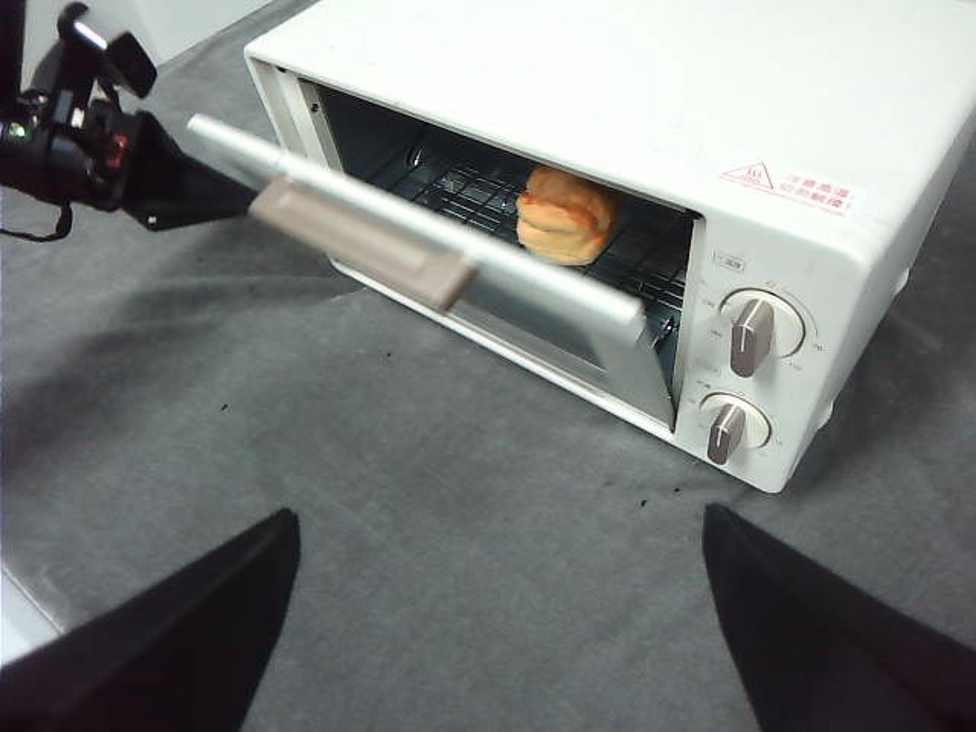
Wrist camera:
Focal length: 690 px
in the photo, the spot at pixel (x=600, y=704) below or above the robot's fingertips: below
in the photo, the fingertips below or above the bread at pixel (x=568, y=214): below
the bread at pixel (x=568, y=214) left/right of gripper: right
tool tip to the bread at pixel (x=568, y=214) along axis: 28 centimetres
